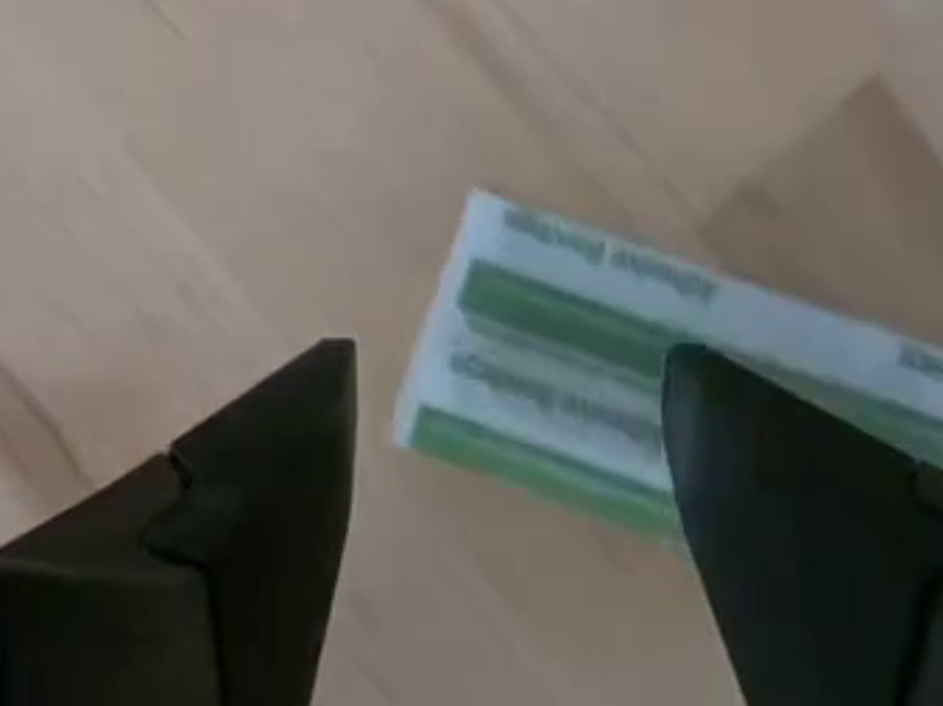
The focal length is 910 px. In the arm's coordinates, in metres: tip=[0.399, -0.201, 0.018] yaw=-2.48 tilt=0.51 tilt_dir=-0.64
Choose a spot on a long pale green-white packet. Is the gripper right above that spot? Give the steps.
Long pale green-white packet: at (564, 305)
Where the gripper would land: (531, 394)
Offset right in the image: about 0.004 m
Offset up in the image: about 0.012 m
Image right, in the arm's axes = (cos(yaw), sin(yaw)) = (cos(-2.48), sin(-2.48)) = (-0.789, -0.614)
Image up, in the arm's axes = (-sin(yaw), cos(yaw)) = (0.614, -0.789)
Move = offset right * image right + offset up * image up = 0.004 * (-0.789, -0.614) + 0.012 * (0.614, -0.789) = (0.004, -0.012) m
New position = tip + move = (0.399, -0.201) + (0.004, -0.012) = (0.403, -0.213) m
Length of the move = sqrt(0.004^2 + (-0.012)^2) = 0.013 m
Lined up (within 0.02 m)? 0.013 < 0.02, so yes
